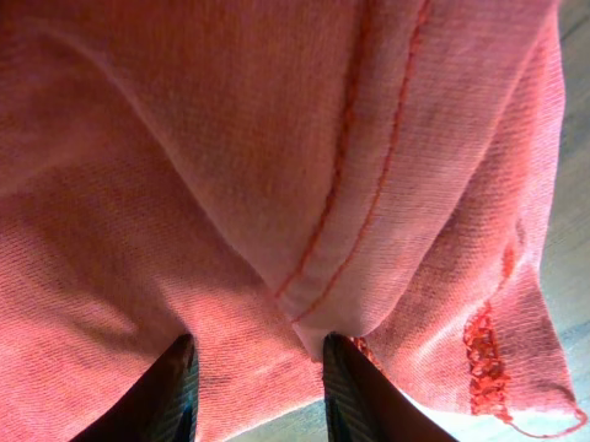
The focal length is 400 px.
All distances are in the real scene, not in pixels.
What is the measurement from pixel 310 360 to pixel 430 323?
0.030 m

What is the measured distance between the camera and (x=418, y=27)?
0.066 metres

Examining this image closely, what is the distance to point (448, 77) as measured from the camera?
0.071 meters

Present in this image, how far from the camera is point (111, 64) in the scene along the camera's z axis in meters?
0.062

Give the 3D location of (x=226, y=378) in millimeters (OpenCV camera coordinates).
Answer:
(-17, 40, 100)

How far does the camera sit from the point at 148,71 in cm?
6.3

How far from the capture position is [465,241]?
0.089 m

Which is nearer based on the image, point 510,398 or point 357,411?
point 357,411

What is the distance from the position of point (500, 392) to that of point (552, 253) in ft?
0.133

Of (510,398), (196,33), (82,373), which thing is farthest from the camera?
(510,398)

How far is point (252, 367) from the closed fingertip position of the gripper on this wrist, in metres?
0.005

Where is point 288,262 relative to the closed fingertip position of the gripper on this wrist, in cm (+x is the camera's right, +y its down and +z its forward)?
(0.7, -2.6, -0.9)

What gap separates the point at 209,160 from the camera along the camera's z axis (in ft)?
0.234

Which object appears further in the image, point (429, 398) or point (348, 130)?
point (429, 398)

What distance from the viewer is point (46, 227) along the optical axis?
75mm

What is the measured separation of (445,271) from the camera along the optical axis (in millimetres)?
93

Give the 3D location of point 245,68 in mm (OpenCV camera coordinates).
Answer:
(-8, -26, 66)

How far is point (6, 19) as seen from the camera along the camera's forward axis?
5.7 centimetres

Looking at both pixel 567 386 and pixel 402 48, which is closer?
pixel 402 48

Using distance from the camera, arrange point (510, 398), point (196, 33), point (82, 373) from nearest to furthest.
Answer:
1. point (196, 33)
2. point (82, 373)
3. point (510, 398)

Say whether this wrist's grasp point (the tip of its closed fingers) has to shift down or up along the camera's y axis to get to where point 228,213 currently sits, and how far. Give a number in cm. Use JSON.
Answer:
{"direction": "up", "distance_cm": 3.6}

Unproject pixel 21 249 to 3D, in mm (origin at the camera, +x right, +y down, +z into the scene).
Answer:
(-55, 6, 75)

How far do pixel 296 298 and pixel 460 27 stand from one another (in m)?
0.060

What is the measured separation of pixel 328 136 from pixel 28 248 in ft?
0.208

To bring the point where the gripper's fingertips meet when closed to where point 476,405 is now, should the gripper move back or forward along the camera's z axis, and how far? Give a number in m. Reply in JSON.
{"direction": "forward", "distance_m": 0.018}

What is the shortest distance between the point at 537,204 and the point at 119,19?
0.088 meters
